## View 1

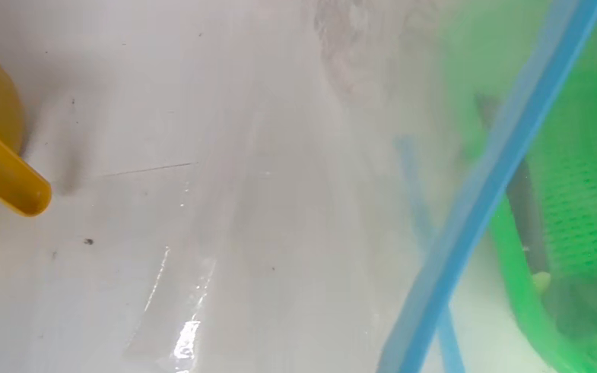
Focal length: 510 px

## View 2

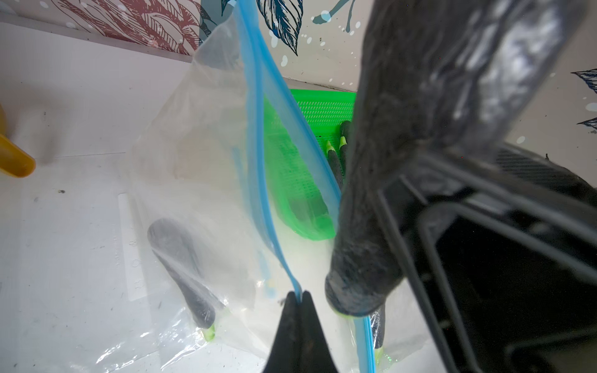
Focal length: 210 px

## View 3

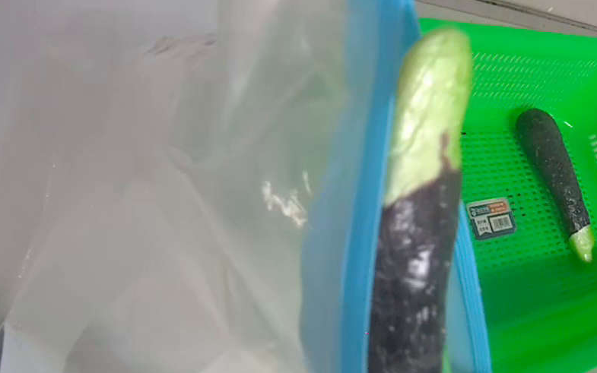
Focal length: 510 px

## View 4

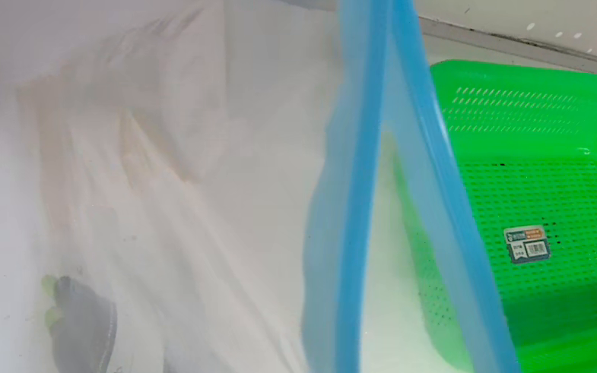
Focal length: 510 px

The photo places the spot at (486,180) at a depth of 51 cm.
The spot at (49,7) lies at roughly 44 cm from the camera.
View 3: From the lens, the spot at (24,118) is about 36 cm away.
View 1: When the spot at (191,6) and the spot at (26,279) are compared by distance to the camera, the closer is the spot at (26,279).
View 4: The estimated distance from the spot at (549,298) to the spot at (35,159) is 45 cm.
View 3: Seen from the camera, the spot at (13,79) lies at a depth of 36 cm.
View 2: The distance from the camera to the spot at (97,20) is 38 cm.
